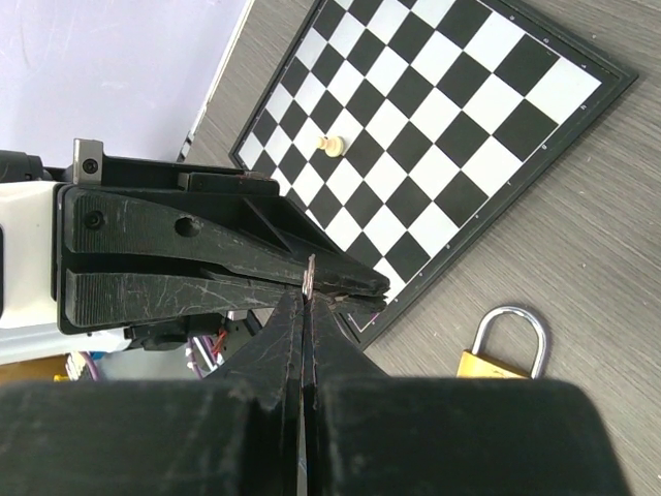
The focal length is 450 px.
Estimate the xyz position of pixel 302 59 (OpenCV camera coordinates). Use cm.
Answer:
(-3.2, -21.2, 50.0)

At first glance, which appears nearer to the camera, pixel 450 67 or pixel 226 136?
pixel 450 67

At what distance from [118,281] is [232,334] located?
44.5 centimetres

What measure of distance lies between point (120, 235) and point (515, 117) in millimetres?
305

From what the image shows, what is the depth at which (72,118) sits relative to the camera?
62.9cm

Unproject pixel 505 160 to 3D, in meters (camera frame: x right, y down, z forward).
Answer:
(0.137, -0.068, 0.354)

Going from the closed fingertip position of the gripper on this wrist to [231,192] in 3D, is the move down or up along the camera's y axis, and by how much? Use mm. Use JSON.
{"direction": "up", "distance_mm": 43}

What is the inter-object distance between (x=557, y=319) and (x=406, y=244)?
136mm

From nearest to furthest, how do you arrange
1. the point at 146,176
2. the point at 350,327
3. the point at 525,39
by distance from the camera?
the point at 146,176 < the point at 525,39 < the point at 350,327

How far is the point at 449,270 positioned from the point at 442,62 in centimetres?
18.2

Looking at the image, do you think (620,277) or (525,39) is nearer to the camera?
(620,277)

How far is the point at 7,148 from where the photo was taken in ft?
1.99

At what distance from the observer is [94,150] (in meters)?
0.17

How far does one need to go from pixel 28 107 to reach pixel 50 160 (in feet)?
0.30

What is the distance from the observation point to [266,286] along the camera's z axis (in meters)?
0.17

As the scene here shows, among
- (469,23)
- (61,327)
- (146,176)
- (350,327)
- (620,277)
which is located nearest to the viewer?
(61,327)

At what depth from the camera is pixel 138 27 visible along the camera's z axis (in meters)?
0.59

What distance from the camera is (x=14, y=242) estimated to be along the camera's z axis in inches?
6.44

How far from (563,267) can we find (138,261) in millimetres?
306

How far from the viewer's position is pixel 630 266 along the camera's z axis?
0.32 m

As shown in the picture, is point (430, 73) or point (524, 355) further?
point (430, 73)

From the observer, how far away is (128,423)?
3.2cm

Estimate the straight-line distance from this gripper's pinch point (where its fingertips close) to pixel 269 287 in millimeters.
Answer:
30

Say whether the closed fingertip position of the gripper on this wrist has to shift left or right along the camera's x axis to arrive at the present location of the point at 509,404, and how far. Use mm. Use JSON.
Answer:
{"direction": "right", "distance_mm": 22}

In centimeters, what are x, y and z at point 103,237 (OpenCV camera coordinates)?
(-8.4, -0.4, 16.1)

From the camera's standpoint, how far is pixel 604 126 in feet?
1.08

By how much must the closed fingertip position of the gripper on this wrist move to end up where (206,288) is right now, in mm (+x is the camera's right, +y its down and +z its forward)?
(-41, -1, 26)
